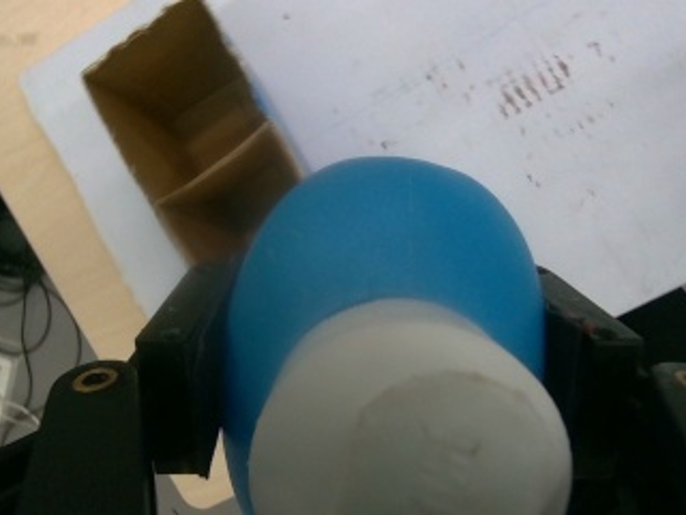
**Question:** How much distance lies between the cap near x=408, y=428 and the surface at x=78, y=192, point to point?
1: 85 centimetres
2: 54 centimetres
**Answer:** 2

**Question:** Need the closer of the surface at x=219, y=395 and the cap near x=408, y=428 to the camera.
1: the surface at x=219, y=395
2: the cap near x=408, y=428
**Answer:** 2

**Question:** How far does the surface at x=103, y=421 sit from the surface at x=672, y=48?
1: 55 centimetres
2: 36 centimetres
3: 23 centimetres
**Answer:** 1

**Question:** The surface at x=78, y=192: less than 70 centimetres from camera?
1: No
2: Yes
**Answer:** 2

